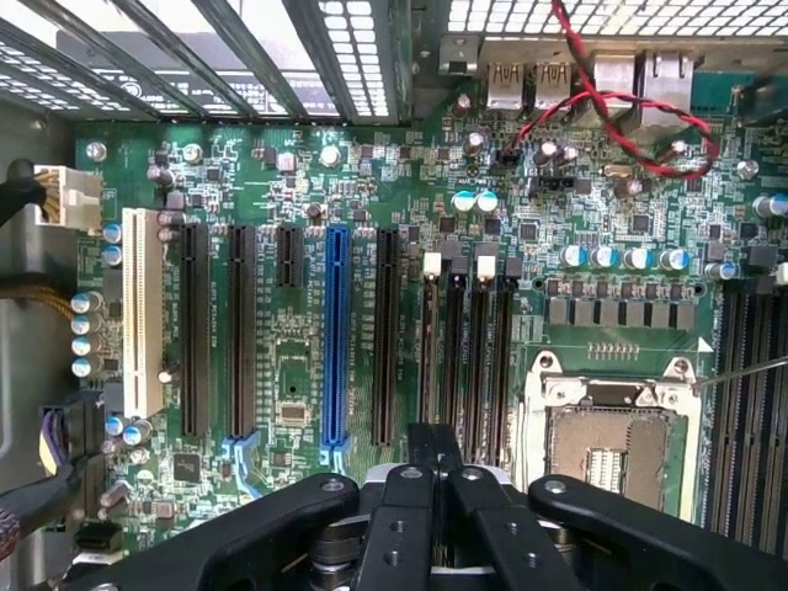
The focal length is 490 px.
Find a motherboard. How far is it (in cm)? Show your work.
Position in the image: (304, 289)
Edge pixels: (76, 329), (721, 297)
Apparent size = √((721 − 76)² + (329 − 297)²) = 646 px
Actual size ≈ 27.1 cm
Distance = focal length × actual size / apparent size = 490 × 27.1 / 646 = 20.6 cm
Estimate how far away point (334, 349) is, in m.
0.201
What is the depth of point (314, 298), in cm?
20.7
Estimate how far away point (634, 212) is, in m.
0.199
